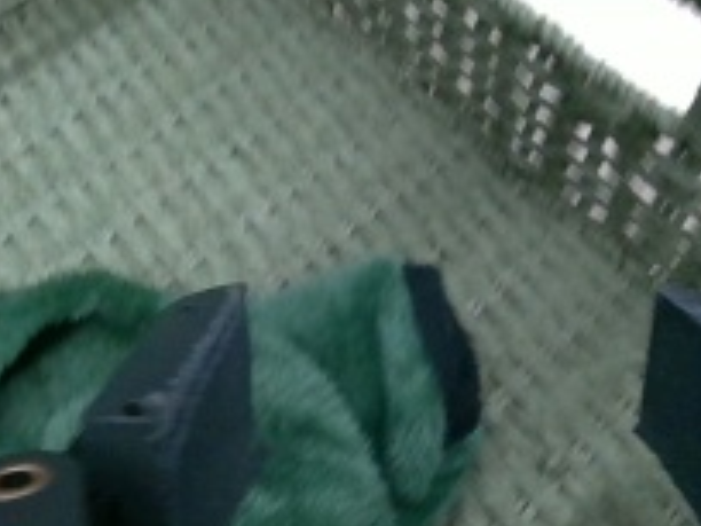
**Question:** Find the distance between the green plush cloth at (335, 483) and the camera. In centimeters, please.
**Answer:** 15.3

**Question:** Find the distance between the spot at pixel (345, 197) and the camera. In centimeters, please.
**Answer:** 24.4

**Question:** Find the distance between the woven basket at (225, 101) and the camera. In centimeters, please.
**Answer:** 26.6

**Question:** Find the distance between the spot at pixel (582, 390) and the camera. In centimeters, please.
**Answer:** 20.8

